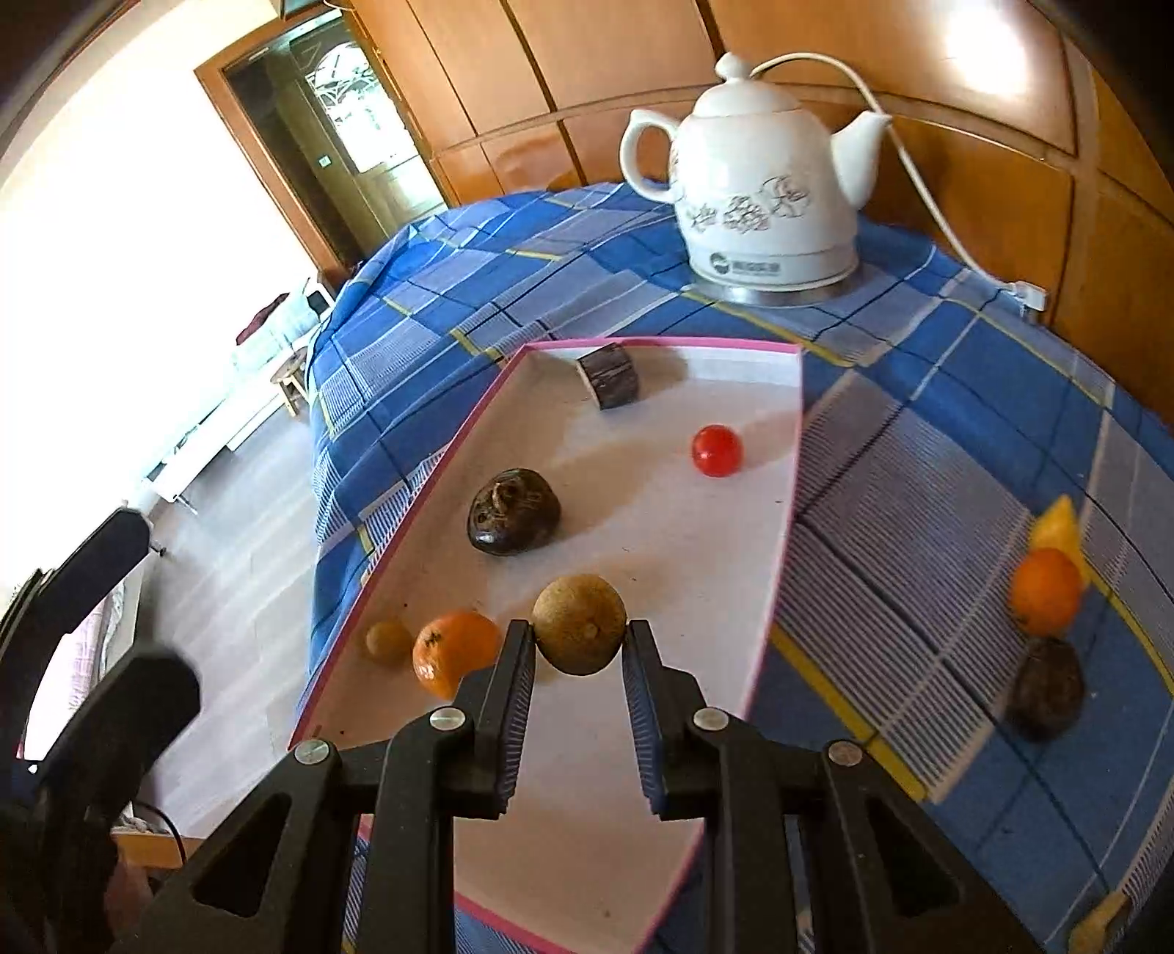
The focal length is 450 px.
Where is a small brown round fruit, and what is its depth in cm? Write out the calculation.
Pixel: (580, 624)
Edge pixels: (563, 576), (597, 671)
Apparent size = √((597 − 563)² + (671 − 576)²) = 101 px
Physical size ≈ 2.7 cm
Depth = focal length × physical size / apparent size = 450 × 2.7 / 101 = 12.0 cm
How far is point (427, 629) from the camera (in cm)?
17.9
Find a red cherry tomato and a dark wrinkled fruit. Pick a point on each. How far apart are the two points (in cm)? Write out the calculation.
Red cherry tomato: at (717, 450), depth ≈ 20.5 cm
Dark wrinkled fruit: at (514, 512), depth ≈ 21.7 cm
Gap in the image plane ≈ 10.1 cm
Depth gap = 21.7 − 20.5 = 1.2 cm
Distance = √(gap in the image plane² + depth gap²) = √(10.1² + 1.2²) = 10.2 cm
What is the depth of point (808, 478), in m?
0.20
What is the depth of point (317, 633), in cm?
27.0
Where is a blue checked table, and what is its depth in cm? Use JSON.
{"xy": [918, 456], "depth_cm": 18.5}
